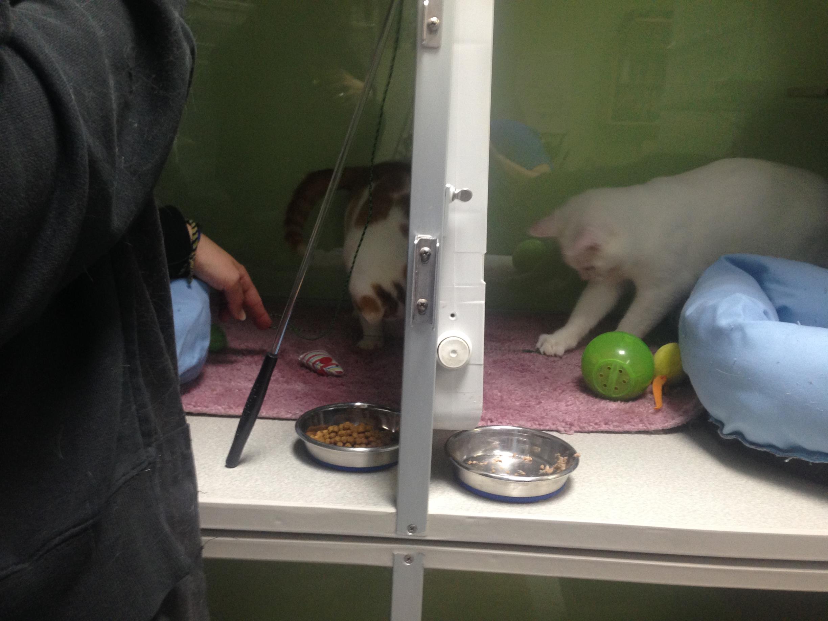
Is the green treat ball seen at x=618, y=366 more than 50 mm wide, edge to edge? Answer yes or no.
Yes.
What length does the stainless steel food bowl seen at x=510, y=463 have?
147 mm.
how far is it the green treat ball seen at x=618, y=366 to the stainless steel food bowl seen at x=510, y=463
235 mm.
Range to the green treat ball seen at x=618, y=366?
1153 mm.
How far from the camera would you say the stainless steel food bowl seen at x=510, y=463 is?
1012 mm.
